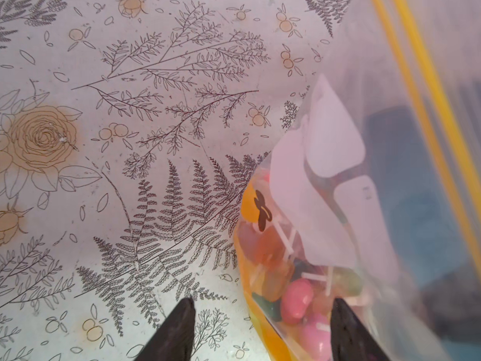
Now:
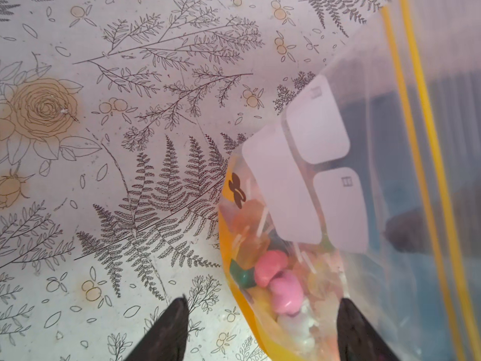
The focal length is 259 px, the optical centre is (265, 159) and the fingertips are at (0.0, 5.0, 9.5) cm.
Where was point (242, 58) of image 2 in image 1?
[246, 75]
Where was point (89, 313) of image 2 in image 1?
[90, 354]
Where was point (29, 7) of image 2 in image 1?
[27, 32]
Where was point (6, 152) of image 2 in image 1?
[4, 185]
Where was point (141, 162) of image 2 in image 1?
[143, 190]
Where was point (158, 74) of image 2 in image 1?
[160, 95]
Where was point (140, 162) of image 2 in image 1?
[141, 190]
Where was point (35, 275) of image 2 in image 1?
[34, 316]
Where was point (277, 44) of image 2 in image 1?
[284, 58]
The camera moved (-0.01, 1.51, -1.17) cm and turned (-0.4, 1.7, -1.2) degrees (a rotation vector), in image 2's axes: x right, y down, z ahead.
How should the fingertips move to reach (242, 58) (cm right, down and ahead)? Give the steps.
Same point in image 1: (246, 75)
Lens distortion: small, but non-square pixels can throw off triangulation
Depth ≈ 23.2 cm
Right of the camera ≈ -2.1 cm
Down from the camera ≈ -8.5 cm
From the fingertips = (right, down, depth) - fingertips = (-2.1, -8.5, 23.2) - (0.0, 5.0, 9.5) = (-2.1, -13.5, 13.7) cm
If I closed now, would that point be between the fingertips? no
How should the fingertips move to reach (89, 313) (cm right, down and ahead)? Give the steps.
Same point in image 1: (90, 354)
Lens distortion: small
With the camera's turn undone = (90, 354) rotated by (0.4, -1.7, 1.2) degrees = (75, 351)
Parallax in y = 351 - 313 = 38 px
Pixels from centre = 351 - 159 = 192 px
Depth = (focal length * move down - pixels from centre * move ahead) / parallax = (259 * 1.51 - 192 * (-1.17)) / 38 = (391.09 - (-224.64)) / 38 = 615.73 / 38 = 16.2 cm
Right of the camera ≈ -11.0 cm
Down from the camera ≈ 9.0 cm
From the fingertips = (right, down, depth) - fingertips = (-11.0, 9.0, 16.2) - (0.0, 5.0, 9.5) = (-11.0, 4.0, 6.7) cm
If I closed now, would that point be between the fingertips? no
